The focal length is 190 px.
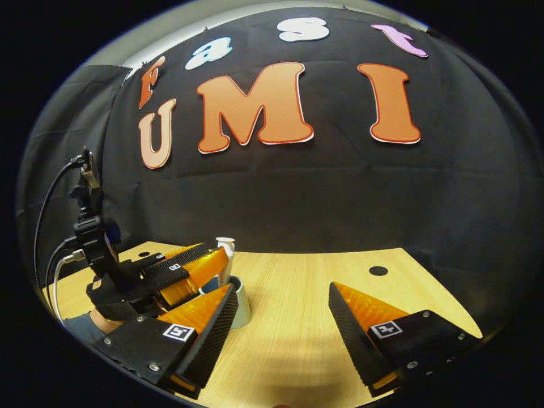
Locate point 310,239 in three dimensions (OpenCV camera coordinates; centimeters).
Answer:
(11.7, 12.5, 53.9)

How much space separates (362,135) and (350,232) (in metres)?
0.314

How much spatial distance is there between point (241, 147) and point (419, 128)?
516 millimetres

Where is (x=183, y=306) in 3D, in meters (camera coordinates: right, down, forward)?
(-0.063, 0.080, 0.095)

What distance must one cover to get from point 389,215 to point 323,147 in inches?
11.32

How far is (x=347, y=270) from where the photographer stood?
1.383ft

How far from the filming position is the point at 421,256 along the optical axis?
1.383 feet

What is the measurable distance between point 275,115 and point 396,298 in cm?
58.0

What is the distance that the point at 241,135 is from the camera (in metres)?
0.485

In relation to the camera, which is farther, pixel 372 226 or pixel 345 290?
pixel 372 226

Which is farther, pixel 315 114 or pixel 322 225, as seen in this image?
pixel 322 225

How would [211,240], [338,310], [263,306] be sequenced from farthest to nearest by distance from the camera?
1. [211,240]
2. [263,306]
3. [338,310]

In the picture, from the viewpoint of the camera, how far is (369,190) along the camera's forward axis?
1.437 feet

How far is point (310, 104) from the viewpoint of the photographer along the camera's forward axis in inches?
15.79

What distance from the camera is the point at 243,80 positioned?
0.425m

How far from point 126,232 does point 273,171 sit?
846 mm

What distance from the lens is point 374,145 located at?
0.390 metres

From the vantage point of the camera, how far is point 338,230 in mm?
505

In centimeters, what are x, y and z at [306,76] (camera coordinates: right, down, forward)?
(9.0, -39.9, 37.4)

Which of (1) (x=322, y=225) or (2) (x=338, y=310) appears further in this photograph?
(1) (x=322, y=225)

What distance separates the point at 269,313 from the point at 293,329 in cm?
6.8

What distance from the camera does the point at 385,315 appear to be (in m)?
0.072

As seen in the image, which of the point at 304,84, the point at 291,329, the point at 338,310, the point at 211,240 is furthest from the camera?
the point at 211,240
